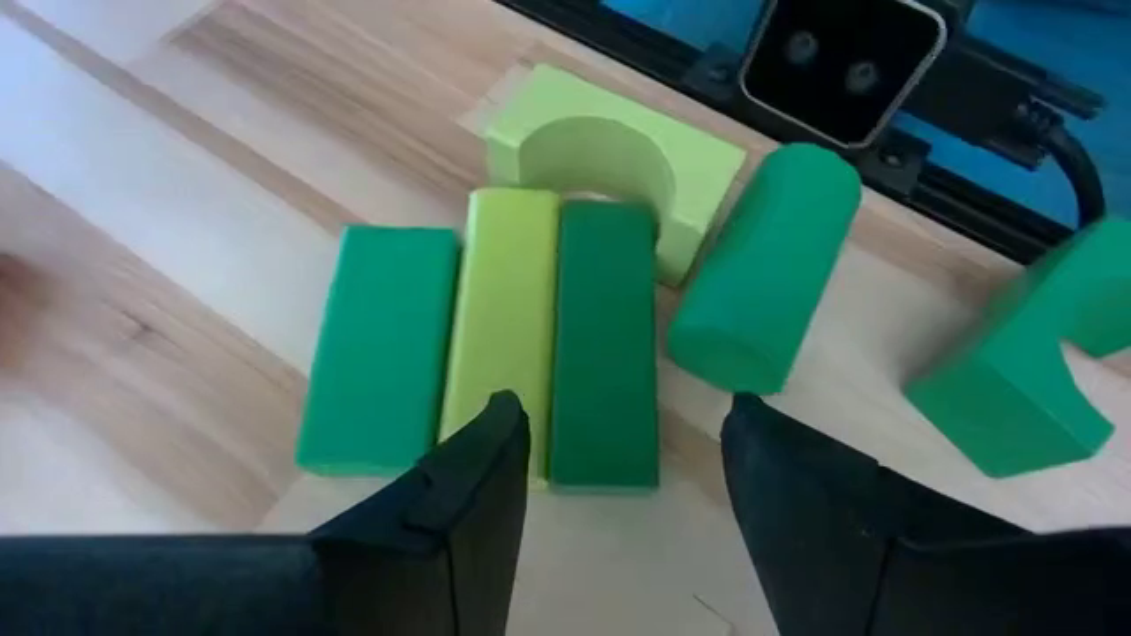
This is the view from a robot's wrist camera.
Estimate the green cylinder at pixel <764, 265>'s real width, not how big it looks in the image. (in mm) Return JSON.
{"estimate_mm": 28}
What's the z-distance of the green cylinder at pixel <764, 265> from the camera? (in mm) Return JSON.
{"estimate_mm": 132}
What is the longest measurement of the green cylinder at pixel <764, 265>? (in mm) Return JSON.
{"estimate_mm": 65}
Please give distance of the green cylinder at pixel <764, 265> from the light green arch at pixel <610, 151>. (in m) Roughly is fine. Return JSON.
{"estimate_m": 0.05}
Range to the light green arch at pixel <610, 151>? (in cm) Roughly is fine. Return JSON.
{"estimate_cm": 15}
